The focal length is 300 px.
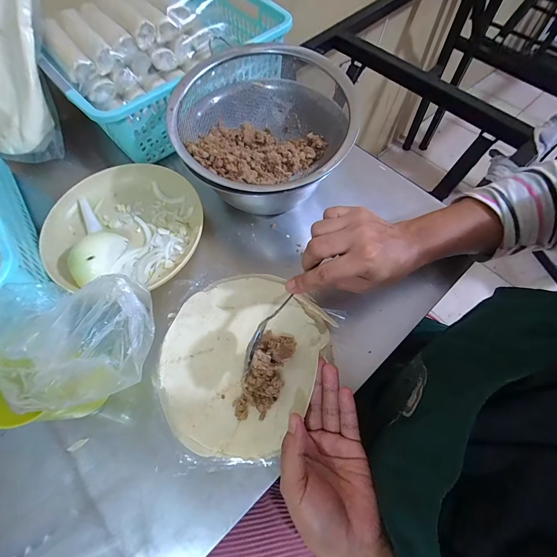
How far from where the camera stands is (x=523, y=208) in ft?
0.96

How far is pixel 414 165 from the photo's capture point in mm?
1358

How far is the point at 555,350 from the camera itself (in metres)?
0.18

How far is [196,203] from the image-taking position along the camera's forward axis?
392mm

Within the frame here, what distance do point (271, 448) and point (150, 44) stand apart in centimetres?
52.6

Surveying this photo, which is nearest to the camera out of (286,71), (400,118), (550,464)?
(550,464)

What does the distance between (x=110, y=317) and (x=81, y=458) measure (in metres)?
0.18

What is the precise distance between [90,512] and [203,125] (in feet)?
1.34

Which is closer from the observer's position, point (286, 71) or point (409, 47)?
point (286, 71)

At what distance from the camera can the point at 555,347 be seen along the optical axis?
182 millimetres

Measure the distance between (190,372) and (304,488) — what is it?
152 millimetres

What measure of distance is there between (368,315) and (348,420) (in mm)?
152

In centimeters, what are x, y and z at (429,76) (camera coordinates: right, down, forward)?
(28.2, -37.6, 55.9)

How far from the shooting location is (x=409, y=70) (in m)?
0.58

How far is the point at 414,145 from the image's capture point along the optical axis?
139.5cm

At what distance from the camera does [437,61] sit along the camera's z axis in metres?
1.06

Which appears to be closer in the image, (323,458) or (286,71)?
(323,458)

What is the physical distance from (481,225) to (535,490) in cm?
21.7

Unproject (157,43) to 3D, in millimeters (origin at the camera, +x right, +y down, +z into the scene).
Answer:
(-169, -330, 422)

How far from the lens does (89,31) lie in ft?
1.30

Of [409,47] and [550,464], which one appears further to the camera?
[409,47]

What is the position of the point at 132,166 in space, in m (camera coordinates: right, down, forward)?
(-0.197, -0.151, 0.406)

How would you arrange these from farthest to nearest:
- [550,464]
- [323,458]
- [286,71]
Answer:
1. [286,71]
2. [323,458]
3. [550,464]
